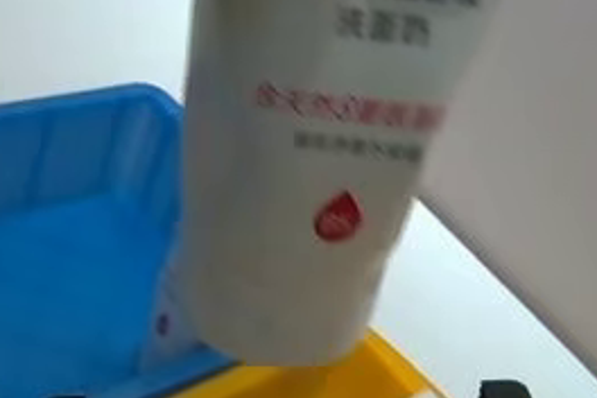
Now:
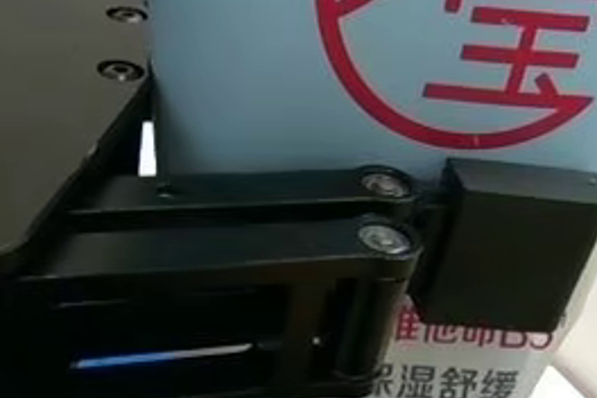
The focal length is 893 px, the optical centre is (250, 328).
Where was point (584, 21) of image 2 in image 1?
out of view
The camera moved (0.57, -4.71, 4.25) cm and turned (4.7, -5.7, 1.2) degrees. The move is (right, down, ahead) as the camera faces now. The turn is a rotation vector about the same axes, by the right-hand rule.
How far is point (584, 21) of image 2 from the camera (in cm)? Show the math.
Same point in image 1: out of view, so can't triangulate
Depth by eye ≈ 8.7 cm
